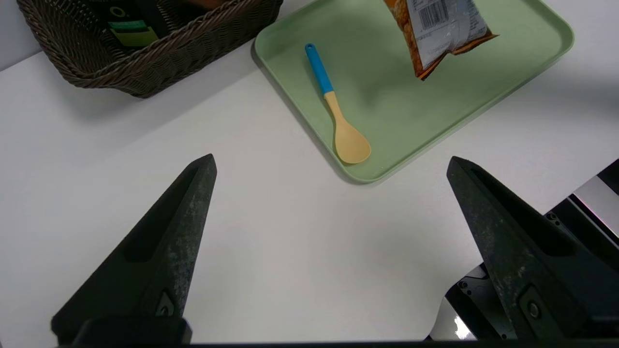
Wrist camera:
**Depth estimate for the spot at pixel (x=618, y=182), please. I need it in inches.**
17.7

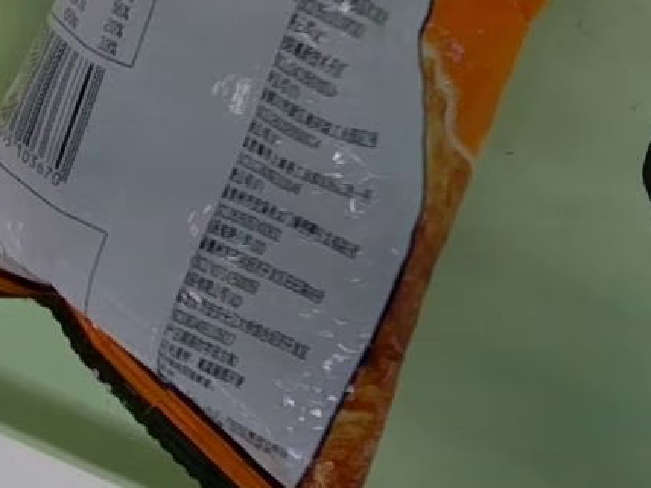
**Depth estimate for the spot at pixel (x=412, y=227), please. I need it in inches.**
5.7

